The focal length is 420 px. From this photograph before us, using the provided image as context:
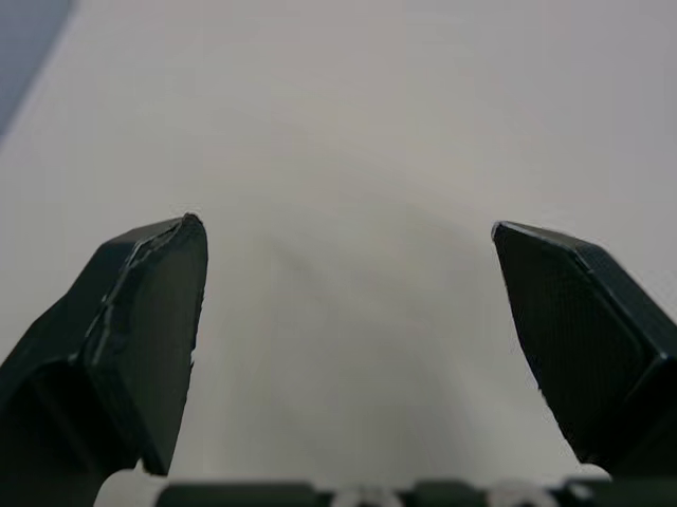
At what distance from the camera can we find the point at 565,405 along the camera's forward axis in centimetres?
7.1

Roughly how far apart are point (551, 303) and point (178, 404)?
2.75 inches

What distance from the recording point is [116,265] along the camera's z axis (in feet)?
0.210

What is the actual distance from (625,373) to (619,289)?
0.041ft

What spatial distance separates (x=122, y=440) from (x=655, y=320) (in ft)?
0.261

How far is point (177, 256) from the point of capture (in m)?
0.077

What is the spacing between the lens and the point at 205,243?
0.097 meters

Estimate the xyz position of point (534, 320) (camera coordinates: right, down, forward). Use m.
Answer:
(0.039, 0.013, 0.081)

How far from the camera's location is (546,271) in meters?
0.076

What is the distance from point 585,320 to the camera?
6.6 cm

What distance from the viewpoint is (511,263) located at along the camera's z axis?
0.092 m

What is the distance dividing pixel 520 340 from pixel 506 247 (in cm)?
2.1

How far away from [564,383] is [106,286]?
7.6 cm

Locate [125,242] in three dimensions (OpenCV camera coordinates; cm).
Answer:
(-3.5, -0.2, 7.0)

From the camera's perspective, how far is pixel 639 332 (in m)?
0.057

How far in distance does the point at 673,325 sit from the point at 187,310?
0.080 m

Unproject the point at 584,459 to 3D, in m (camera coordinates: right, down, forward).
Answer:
(0.041, 0.034, 0.068)

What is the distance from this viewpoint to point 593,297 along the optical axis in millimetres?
64
